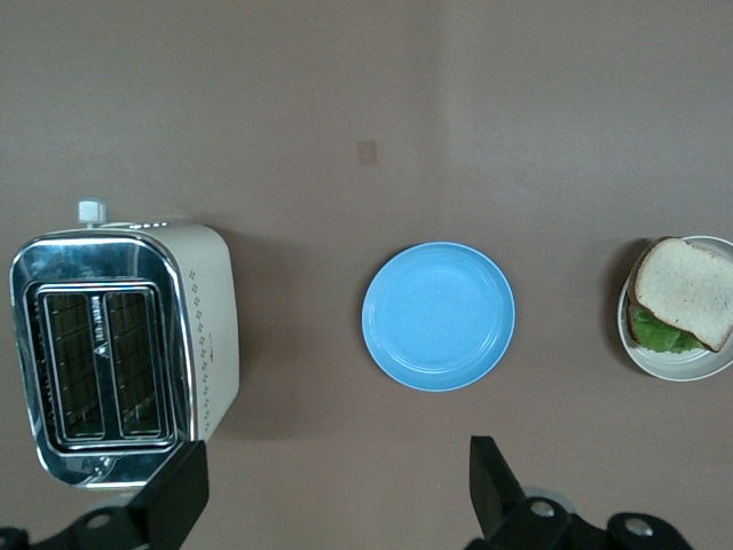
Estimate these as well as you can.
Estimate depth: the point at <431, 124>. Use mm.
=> 551mm
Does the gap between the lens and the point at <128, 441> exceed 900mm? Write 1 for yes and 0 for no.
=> 0
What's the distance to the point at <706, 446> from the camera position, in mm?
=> 642mm
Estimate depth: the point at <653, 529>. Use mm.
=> 93mm
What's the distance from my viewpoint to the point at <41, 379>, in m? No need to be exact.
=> 0.39m
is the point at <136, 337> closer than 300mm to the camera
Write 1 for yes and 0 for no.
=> 0
